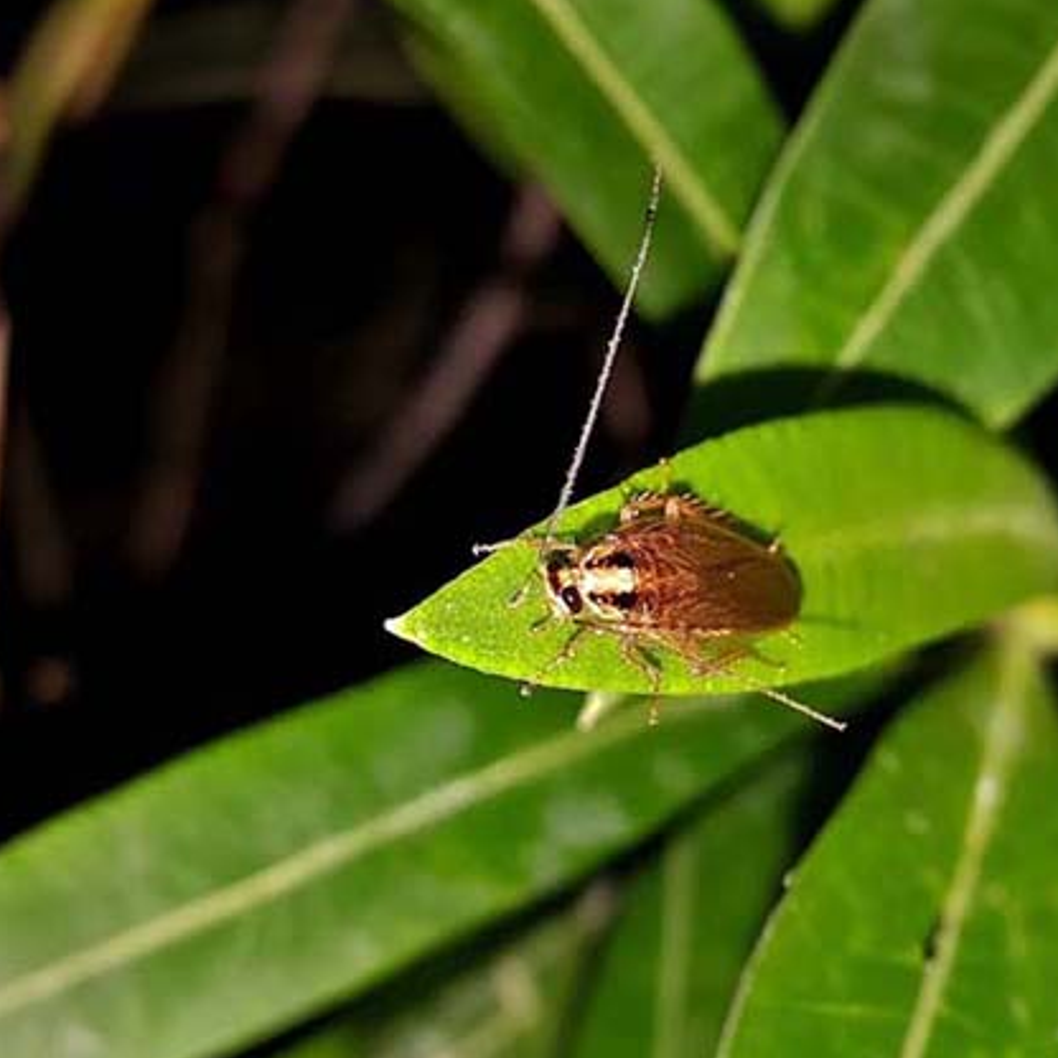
Range to the cockroach @ (665, 563)?
[A] 0.069 m
[B] 0.142 m
Answer:
[B]
Range to the sunlit leaf @ (202, 911)?
[A] 0.073 m
[B] 0.634 m
[C] 0.150 m
[D] 0.308 m
Answer:
[C]
Please give distance of the cockroach @ (665, 563) from the sunlit leaf @ (202, 911).
[A] 0.028 m
[B] 0.115 m
[C] 0.056 m
[D] 0.234 m
Answer:
[A]
